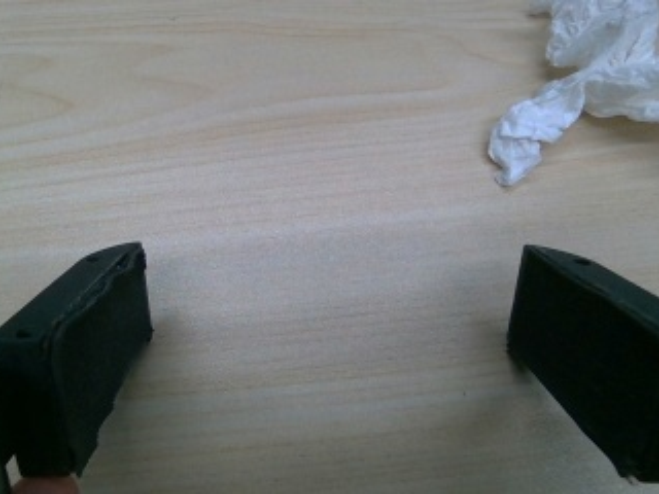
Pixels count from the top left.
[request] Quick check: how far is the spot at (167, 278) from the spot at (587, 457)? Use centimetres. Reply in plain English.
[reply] The distance from the spot at (167, 278) to the spot at (587, 457) is 9.8 cm.
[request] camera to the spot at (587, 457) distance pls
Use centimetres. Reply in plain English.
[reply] Seen from the camera, the spot at (587, 457) lies at a depth of 9.5 cm.
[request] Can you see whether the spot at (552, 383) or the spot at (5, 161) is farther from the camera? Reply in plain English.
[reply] For the spot at (552, 383) versus the spot at (5, 161), the deeper object is the spot at (5, 161).
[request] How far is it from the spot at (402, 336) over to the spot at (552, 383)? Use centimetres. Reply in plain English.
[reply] The 3D distance between the spot at (402, 336) and the spot at (552, 383) comes to 3.1 cm.
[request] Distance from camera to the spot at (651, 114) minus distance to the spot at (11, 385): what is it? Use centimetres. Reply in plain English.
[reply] Behind the spot at (11, 385), at a greater camera distance, sits the spot at (651, 114), by 7.1 cm.
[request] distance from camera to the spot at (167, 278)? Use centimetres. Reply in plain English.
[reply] The distance between the lens and the spot at (167, 278) is 10.5 cm.
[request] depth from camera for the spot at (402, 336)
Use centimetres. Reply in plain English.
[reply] The photo places the spot at (402, 336) at a depth of 10.3 cm.
